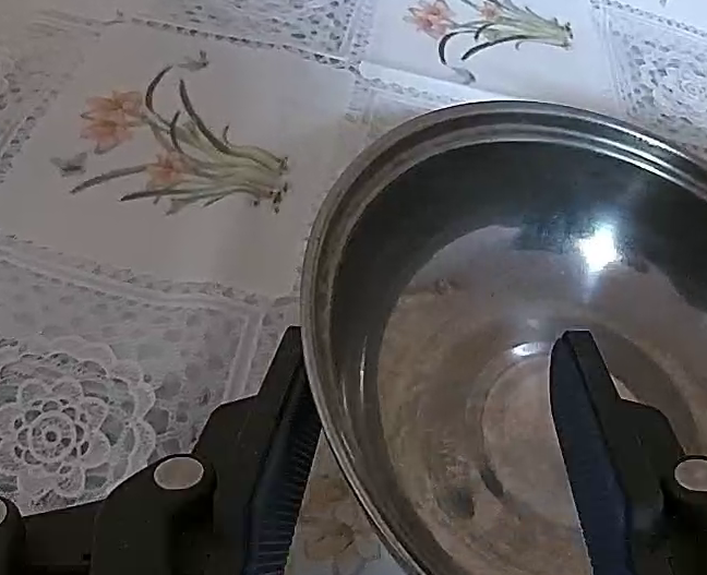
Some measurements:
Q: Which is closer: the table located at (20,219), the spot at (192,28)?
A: The closer one is the table located at (20,219).
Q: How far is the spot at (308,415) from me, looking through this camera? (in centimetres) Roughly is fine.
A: Somewhere near 11 centimetres.
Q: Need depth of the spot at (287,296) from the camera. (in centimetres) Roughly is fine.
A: Depth: 19 centimetres.
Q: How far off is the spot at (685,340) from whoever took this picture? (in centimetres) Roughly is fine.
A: It's 17 centimetres away.
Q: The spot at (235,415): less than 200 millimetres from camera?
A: Yes
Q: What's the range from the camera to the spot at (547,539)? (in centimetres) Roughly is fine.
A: The camera is 14 centimetres from the spot at (547,539).
